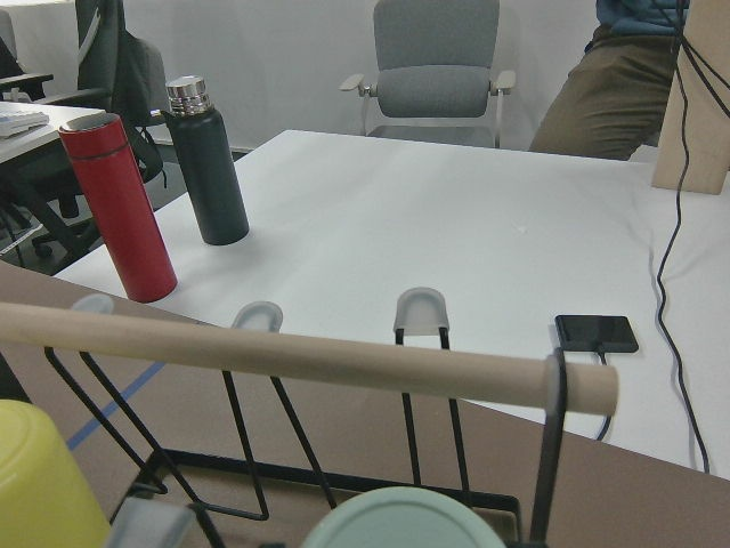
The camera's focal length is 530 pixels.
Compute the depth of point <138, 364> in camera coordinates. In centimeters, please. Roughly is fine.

43 cm

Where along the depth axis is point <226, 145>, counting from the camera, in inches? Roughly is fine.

28 in

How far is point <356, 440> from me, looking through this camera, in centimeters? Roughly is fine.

35 cm

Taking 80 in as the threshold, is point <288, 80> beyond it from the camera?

yes

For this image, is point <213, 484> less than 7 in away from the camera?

no

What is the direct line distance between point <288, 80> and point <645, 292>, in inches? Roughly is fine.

89 in

